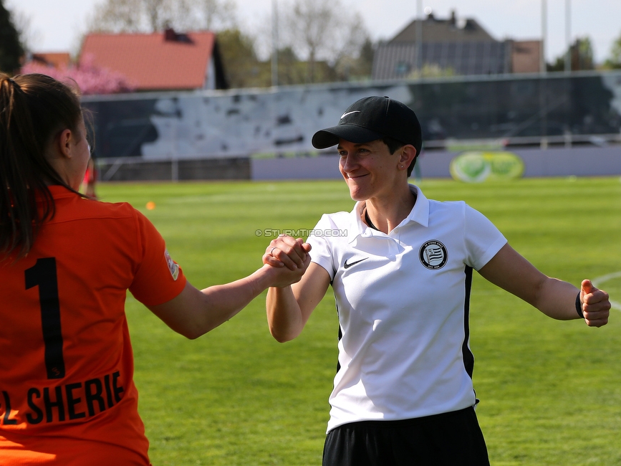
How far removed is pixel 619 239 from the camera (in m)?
14.0

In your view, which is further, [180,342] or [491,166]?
[491,166]

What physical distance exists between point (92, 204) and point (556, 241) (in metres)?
12.6

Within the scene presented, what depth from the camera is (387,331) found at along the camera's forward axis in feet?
9.05

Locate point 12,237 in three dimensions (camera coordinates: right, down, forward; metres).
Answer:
(-0.78, 0.01, 2.06)

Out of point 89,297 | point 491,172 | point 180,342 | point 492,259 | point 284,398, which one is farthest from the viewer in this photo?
point 491,172

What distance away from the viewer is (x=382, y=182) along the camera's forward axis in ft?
9.45

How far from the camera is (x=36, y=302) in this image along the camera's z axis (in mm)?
2082

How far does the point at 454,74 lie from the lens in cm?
7483

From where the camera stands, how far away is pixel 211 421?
212 inches

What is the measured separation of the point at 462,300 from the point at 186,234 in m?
13.6

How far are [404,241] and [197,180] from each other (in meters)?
36.3

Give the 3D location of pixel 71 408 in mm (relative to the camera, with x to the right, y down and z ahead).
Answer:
(-640, 470, 2113)

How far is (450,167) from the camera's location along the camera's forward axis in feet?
113

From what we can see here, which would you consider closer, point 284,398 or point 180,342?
point 284,398

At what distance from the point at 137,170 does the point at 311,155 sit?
8.49 meters

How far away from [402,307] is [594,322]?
66 centimetres

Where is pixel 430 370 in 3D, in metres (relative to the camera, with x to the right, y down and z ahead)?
(0.41, 0.47, 2.73)

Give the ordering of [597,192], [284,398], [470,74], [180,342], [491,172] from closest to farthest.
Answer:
[284,398] < [180,342] < [597,192] < [491,172] < [470,74]

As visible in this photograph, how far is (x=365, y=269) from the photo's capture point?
281 cm

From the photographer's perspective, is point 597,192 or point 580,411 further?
point 597,192

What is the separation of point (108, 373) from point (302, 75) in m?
66.7

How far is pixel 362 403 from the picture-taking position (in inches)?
108
